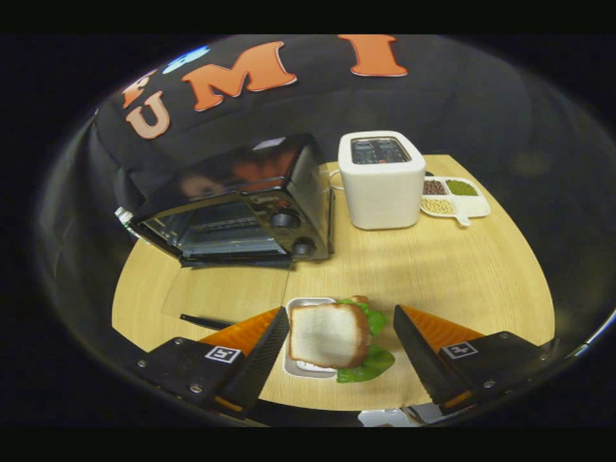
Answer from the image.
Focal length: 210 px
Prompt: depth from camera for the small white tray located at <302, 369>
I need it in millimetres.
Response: about 234 millimetres

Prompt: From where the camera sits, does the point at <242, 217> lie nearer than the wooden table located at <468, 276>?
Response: no

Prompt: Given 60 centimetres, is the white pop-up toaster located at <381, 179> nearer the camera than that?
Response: yes

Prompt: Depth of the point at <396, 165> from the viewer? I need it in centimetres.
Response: about 25.9 centimetres

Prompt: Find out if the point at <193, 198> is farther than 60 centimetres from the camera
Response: no

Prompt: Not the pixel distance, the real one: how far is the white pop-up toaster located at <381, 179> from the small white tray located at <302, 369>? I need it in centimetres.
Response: about 32.4 centimetres

